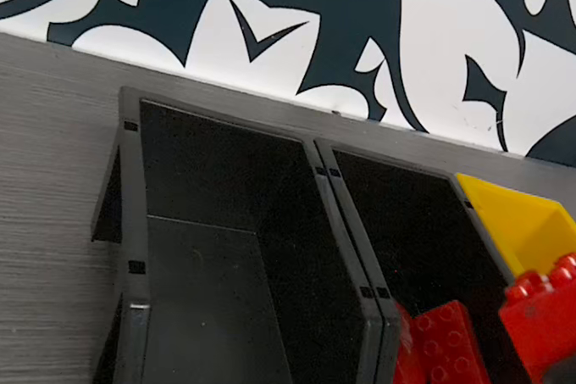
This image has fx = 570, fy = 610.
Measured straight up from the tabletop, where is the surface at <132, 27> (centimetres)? Roughly 1.6 cm
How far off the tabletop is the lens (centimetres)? Roughly 25.3 cm
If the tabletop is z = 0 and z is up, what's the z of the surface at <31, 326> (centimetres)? Roughly 0.0 cm
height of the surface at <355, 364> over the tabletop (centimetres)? Roughly 6.1 cm
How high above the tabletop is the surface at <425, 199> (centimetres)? Roughly 6.6 cm
